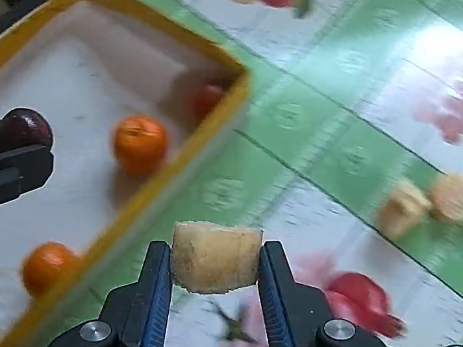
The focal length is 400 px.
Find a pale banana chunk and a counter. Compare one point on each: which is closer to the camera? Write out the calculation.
Pale banana chunk: at (215, 264), depth ~ 11.0 cm
Counter: at (367, 115), depth ~ 25.0 cm
Comparison: 11.0 < 25.0
Closer to the camera: pale banana chunk
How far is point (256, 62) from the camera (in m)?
0.28
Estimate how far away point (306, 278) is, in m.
0.21
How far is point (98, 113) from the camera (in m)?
0.28
